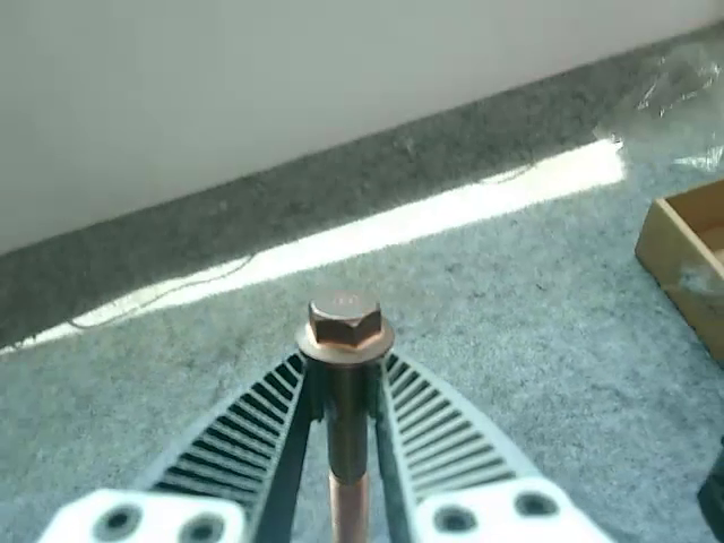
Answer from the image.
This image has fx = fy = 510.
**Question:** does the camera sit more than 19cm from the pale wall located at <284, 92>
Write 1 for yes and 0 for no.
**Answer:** 1

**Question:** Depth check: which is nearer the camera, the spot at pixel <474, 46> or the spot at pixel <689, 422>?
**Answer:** spot at pixel <689, 422>

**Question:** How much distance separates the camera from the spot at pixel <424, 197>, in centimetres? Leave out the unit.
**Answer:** 42.3

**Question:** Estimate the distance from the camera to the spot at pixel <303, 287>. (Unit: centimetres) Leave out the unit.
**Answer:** 39.0

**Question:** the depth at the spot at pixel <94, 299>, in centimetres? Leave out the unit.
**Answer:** 42.4

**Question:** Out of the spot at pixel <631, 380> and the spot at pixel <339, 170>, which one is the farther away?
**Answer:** spot at pixel <339, 170>

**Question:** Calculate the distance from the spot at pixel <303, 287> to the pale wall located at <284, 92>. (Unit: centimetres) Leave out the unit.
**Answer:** 17.2

